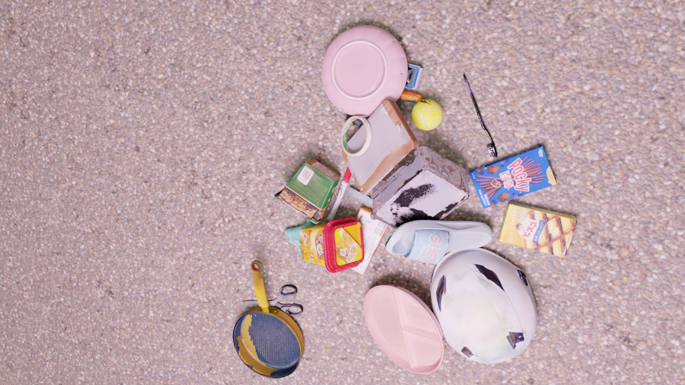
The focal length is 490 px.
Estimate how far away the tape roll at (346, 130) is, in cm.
105.6
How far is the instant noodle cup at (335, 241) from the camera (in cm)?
112.7
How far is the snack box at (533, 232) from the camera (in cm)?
104.4
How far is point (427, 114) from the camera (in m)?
1.002
